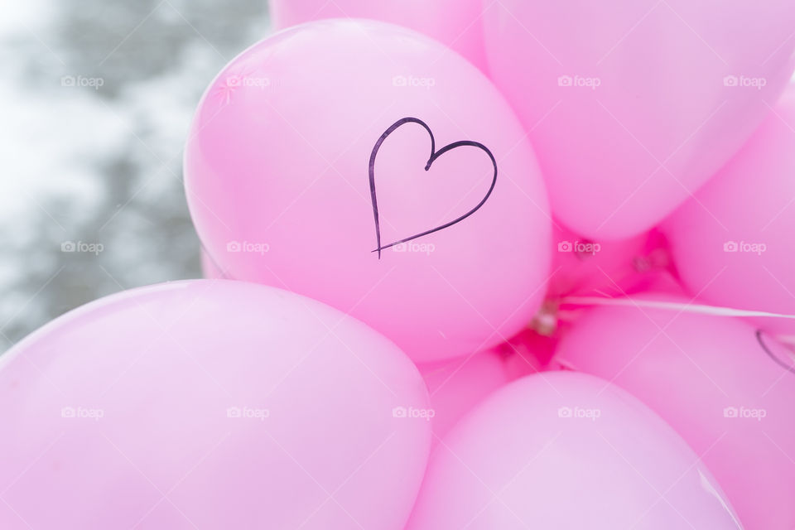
> Guess how far the large pink balloon at 372,184 is from the lens.
I'd estimate 26.0 inches.
> What's the z-distance of pixel 320,132 from the camera?
It's about 26.3 inches away.
> What depth does the camera see pixel 31,397 at?
Estimated at 23.6 inches.
